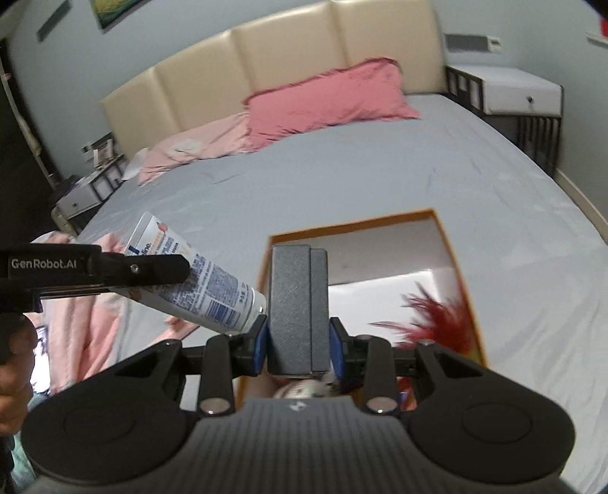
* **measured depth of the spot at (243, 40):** 1057 millimetres.
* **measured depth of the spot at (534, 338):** 278 millimetres.
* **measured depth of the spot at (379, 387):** 64 millimetres.
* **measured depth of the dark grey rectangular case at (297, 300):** 139 millimetres.
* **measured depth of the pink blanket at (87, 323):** 460 millimetres.
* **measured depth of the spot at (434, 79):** 1086 millimetres.
